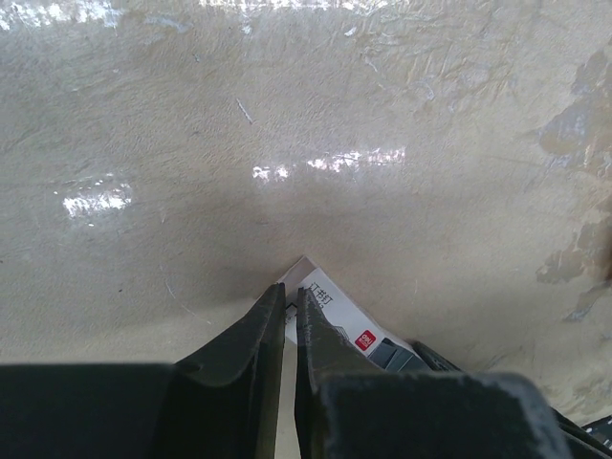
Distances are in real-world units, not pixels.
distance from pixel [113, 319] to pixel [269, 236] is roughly 7 centimeters
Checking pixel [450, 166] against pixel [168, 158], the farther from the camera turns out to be pixel [450, 166].
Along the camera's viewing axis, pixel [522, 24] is 15 centimeters out.
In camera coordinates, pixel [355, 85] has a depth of 14 centimeters.
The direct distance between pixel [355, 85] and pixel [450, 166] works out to 6 centimeters.
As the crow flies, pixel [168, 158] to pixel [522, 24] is 15 centimeters.
